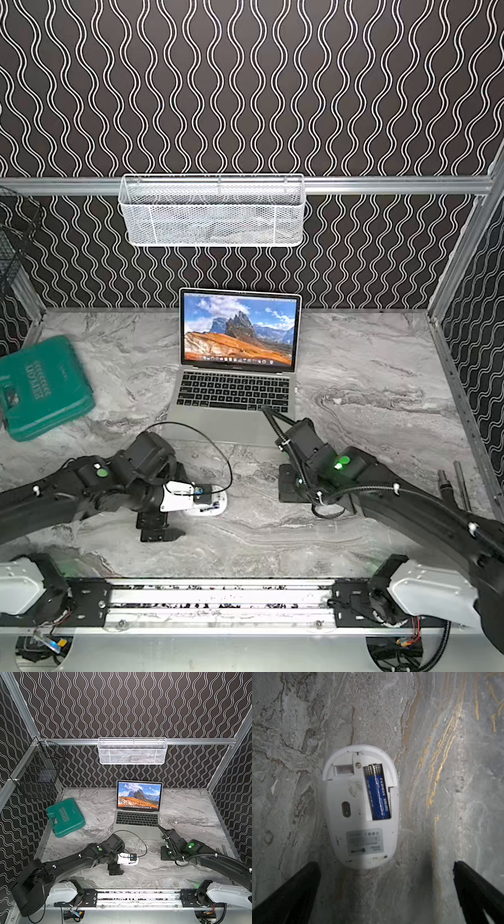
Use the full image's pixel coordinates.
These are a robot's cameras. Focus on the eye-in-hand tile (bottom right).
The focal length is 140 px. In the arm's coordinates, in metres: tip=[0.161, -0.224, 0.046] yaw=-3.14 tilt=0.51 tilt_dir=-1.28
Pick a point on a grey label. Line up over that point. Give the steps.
Grey label: pixel (365, 841)
Where the gripper would land: (391, 856)
Gap right in the image ≈ -0.021 m
Gap up in the image ≈ 0.013 m
Image right, in the arm's axes = (cos(yaw), sin(yaw)) = (cos(-3.14), sin(-3.14)) = (-1.000, -0.002)
Image up, in the arm's axes = (-sin(yaw), cos(yaw)) = (0.002, -1.000)
Move = gap right × image right + gap up × image up = -0.021 × (-1.000, -0.002) + 0.013 × (0.002, -1.000) = (0.021, -0.013) m
New position = tip + move = (0.161, -0.224) + (0.021, -0.013) = (0.182, -0.237) m
Distance to move = √(0.021² + (-0.013)²) = 0.025 m
Lined up to begin with (within 0.02 m)? 0.025 ≥ 0.02, so no
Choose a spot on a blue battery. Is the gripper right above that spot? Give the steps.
Blue battery: pixel (377, 792)
Where the gripper would land: (391, 856)
Gap right in the image ≈ -0.010 m
Gap up in the image ≈ 0.050 m
Image right, in the arm's axes = (cos(yaw), sin(yaw)) = (cos(-3.14), sin(-3.14)) = (-1.000, -0.002)
Image up, in the arm's axes = (-sin(yaw), cos(yaw)) = (0.002, -1.000)
Move = gap right × image right + gap up × image up = -0.010 × (-1.000, -0.002) + 0.050 × (0.002, -1.000) = (0.010, -0.050) m
New position = tip + move = (0.161, -0.224) + (0.010, -0.050) = (0.171, -0.274) m
Distance to move = √(0.010² + (-0.050)²) = 0.051 m
Lined up (within 0.02 m)? 0.051 ≥ 0.02, so no
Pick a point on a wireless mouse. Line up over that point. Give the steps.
Wireless mouse: pixel (358, 818)
Where the gripper would land: (391, 856)
Gap right in the image ≈ -0.025 m
Gap up in the image ≈ 0.031 m
Image right, in the arm's axes = (cos(yaw), sin(yaw)) = (cos(-3.14), sin(-3.14)) = (-1.000, -0.002)
Image up, in the arm's axes = (-sin(yaw), cos(yaw)) = (0.002, -1.000)
Move = gap right × image right + gap up × image up = -0.025 × (-1.000, -0.002) + 0.031 × (0.002, -1.000) = (0.025, -0.031) m
New position = tip + move = (0.161, -0.224) + (0.025, -0.031) = (0.186, -0.255) m
Distance to move = √(0.025² + (-0.031)²) = 0.040 m
Lined up to begin with (within 0.02 m)? 0.040 ≥ 0.02, so no
